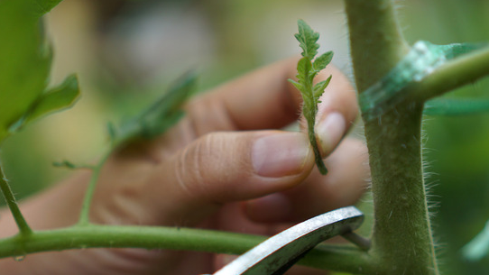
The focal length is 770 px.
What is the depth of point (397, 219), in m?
0.214
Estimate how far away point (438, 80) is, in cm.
19.1
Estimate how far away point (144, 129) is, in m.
0.280
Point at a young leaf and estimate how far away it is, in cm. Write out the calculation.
Position in the image: (309, 87)
Opposite edges: (307, 23), (321, 173)
Size in the image = sqrt((321 - 307)**2 + (173 - 23)**2) = 151 px
Physical size ~ 3.8 cm
Distance from the camera = focal length * physical size / size in the image = 770 * 3.8 / 151 = 19.4 cm
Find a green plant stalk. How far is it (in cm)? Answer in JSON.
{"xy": [7, 191], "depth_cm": 19.8}
